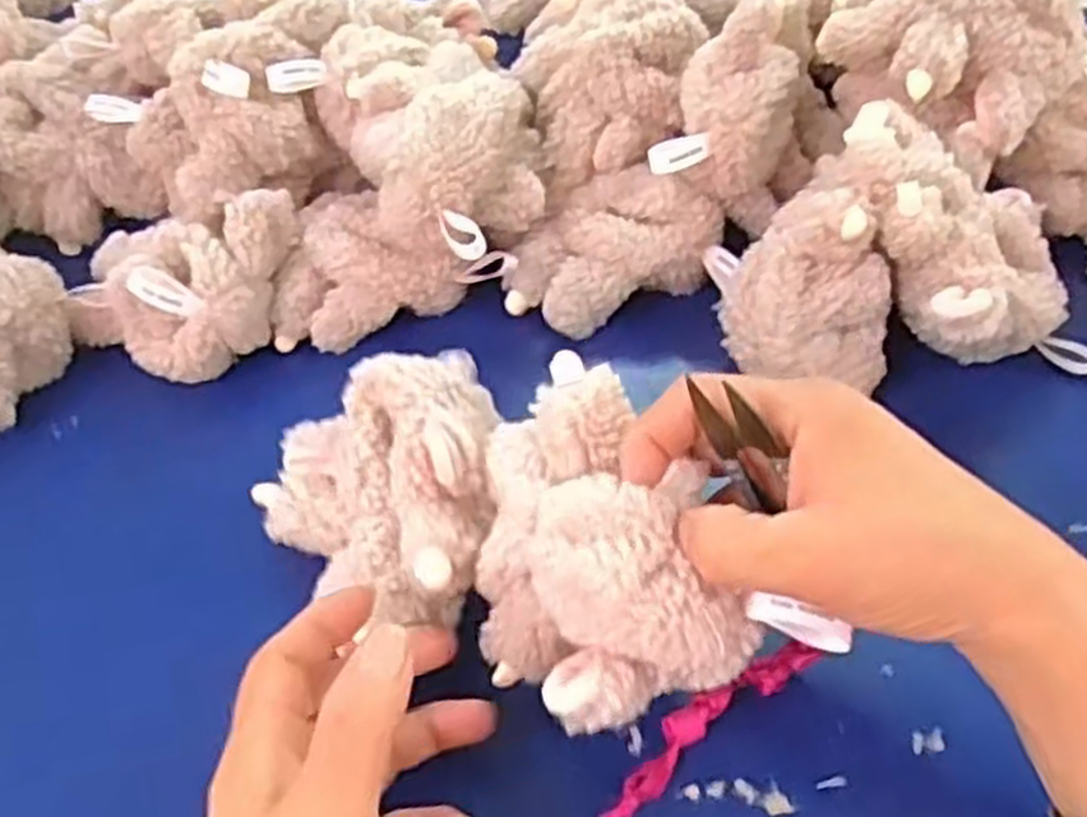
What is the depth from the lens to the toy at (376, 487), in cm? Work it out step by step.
Edge pixels: (381, 352), (383, 620)
Real size across the line of sight ≈ 11.0 cm
Size in pixels = √((383 − 381)² + (620 − 352)²) = 268 px
Focal length ≈ 1000 px
Distance from the camera = focal length × real size ÷ size in pixels = 1000 × 11.0 ÷ 268 = 41.0 cm
